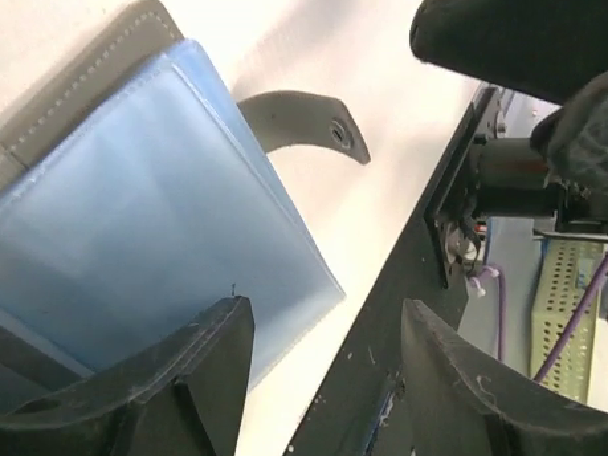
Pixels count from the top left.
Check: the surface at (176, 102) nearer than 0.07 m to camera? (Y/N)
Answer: N.
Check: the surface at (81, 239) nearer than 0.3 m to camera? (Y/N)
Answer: Y.
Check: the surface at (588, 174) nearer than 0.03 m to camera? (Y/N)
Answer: N.
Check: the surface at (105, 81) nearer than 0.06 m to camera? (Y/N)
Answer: N.
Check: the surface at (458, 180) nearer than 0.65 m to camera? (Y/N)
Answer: Y.
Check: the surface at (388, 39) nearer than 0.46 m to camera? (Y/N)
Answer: Y.
